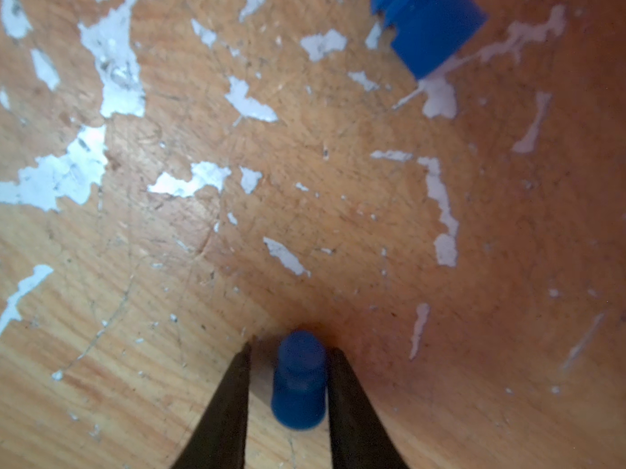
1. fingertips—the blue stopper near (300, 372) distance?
11mm
